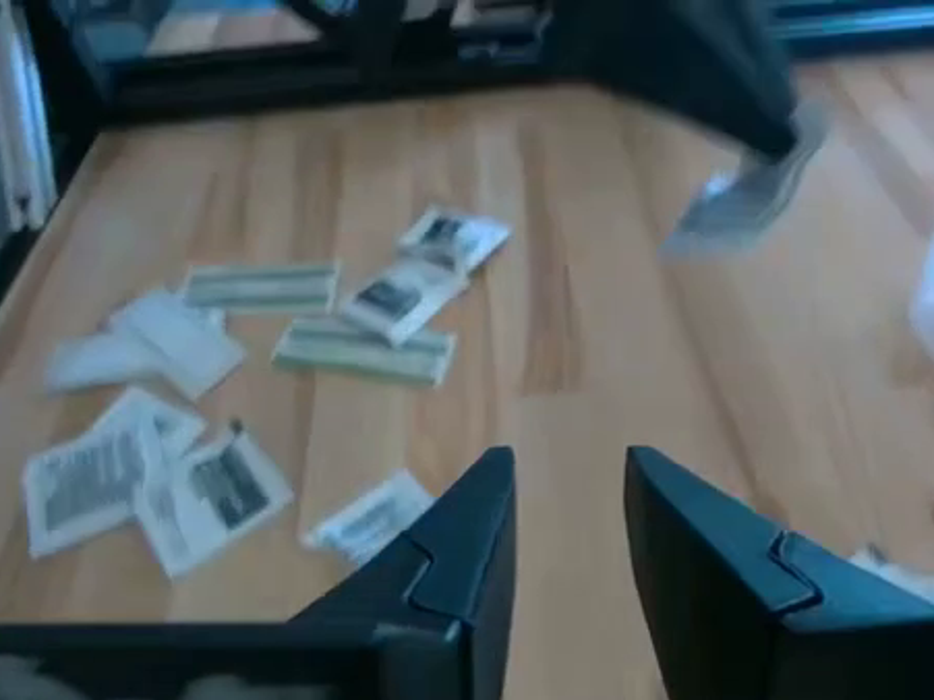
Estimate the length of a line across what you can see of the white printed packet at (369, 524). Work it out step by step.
Real span: about 4.2 cm
Opposite edges: (335, 548), (422, 489)
Span in the image = sqrt((422 - 335)^2 + (548 - 489)^2) = 105 px
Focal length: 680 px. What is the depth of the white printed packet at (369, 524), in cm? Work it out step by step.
Depth = focal length * real span / span in the image = 680 * 4.2 / 105 = 27.2 cm
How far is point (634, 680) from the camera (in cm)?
23.3
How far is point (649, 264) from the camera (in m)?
0.367
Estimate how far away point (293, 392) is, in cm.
32.2
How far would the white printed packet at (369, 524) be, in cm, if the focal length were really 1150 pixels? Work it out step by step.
Depth = focal length * real span / span in the image = 1150 * 4.2 / 105 = 46.0 cm
